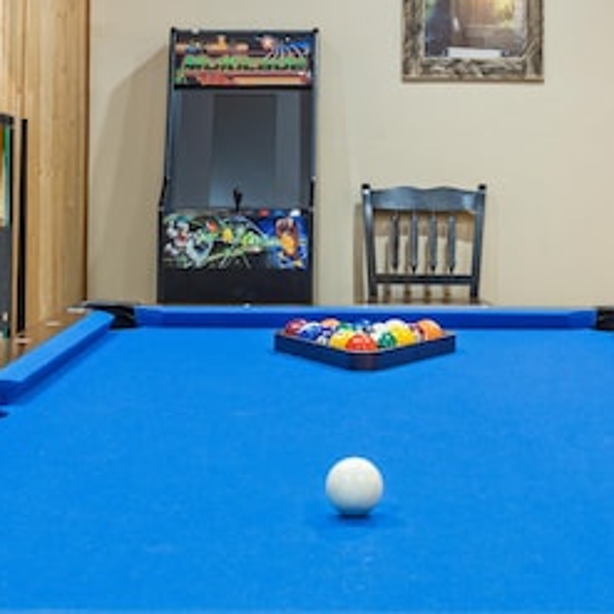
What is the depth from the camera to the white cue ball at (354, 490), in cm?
140.6
